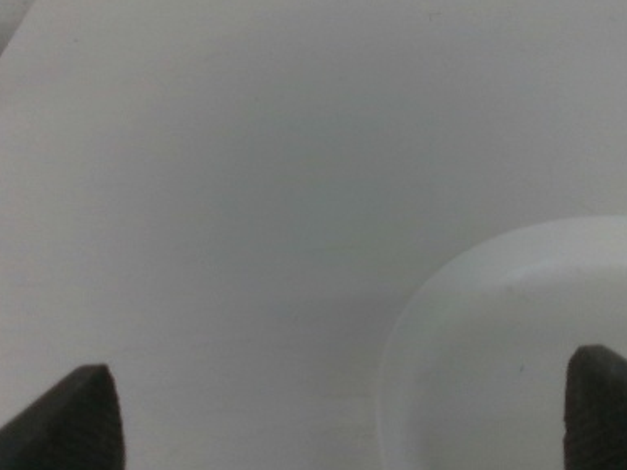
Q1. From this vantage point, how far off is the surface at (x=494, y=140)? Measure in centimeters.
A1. 38.0 cm or so.

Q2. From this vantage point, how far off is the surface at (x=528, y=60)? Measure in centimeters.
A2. 43.9 cm or so.

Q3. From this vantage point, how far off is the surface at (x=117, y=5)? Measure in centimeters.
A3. 54.4 cm or so.

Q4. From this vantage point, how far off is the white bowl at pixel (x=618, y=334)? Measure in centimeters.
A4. 27.6 cm or so.

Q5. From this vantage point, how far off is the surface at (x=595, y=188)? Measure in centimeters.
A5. 34.4 cm or so.

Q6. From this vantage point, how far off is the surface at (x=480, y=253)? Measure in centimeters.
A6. 29.6 cm or so.

